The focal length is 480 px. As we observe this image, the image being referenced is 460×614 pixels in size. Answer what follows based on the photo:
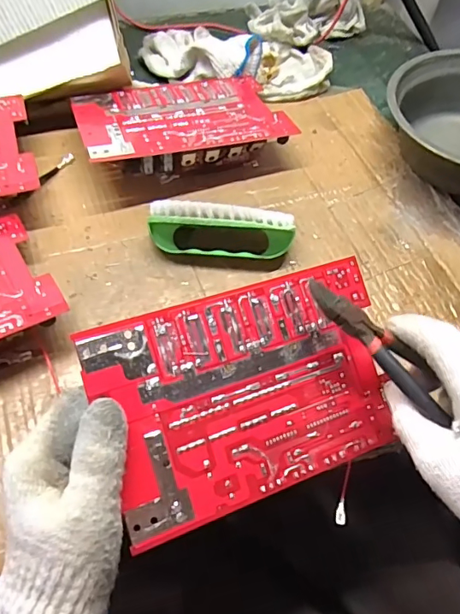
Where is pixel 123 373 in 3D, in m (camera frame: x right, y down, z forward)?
(-0.062, 0.039, 0.281)

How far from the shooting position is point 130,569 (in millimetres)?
436

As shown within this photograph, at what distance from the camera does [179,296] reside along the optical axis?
40.2 cm

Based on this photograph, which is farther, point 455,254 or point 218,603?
point 218,603

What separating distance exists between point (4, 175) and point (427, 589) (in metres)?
0.521

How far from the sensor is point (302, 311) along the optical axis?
12.69 inches

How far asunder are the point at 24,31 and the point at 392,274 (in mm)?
418

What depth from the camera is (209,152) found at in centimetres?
44.8

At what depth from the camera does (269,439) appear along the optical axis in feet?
0.990

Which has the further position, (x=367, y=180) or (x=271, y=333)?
(x=367, y=180)

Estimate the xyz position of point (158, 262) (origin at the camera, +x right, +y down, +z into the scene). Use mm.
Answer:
(-62, -38, 419)

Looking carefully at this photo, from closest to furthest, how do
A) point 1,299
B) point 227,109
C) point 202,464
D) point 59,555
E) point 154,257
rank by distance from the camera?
point 59,555 → point 202,464 → point 1,299 → point 154,257 → point 227,109

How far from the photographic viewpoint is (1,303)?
346mm

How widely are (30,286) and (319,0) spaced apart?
0.494m

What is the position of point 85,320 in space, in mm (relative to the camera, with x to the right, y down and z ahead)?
(-115, 11, 385)

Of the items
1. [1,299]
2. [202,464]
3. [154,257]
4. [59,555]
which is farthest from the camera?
[154,257]

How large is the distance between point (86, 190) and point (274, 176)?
0.185 metres

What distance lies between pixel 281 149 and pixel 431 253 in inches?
7.23

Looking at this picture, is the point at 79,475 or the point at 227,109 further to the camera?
the point at 227,109

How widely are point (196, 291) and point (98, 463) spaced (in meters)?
0.188

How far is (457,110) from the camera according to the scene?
0.522 meters

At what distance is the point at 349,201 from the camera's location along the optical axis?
46.7 centimetres

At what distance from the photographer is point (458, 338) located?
268 millimetres
